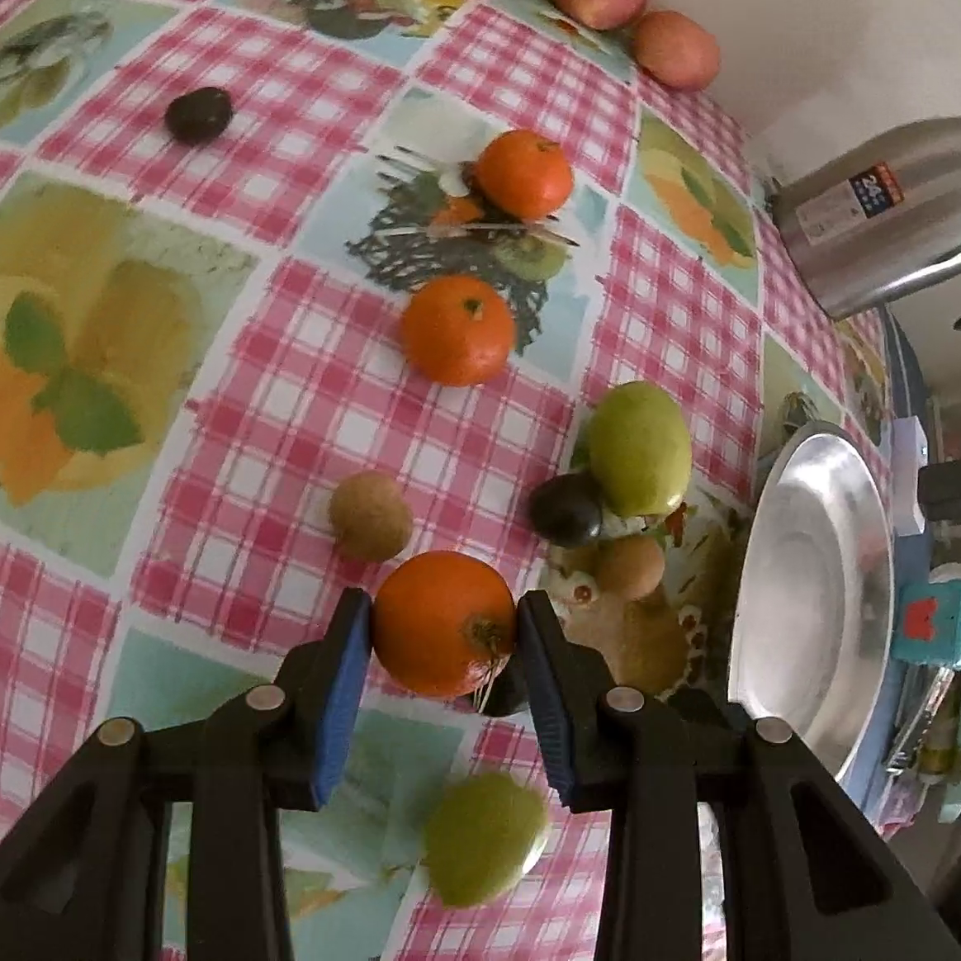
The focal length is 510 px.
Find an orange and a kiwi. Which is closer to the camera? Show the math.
Orange: pixel (445, 612), depth ≈ 11.0 cm
Kiwi: pixel (367, 508), depth ≈ 13.8 cm
Compare the depths: 11.0 < 13.8
Closer to the camera: orange
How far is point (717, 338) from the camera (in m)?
0.241
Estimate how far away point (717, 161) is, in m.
0.285
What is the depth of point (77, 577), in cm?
11.9
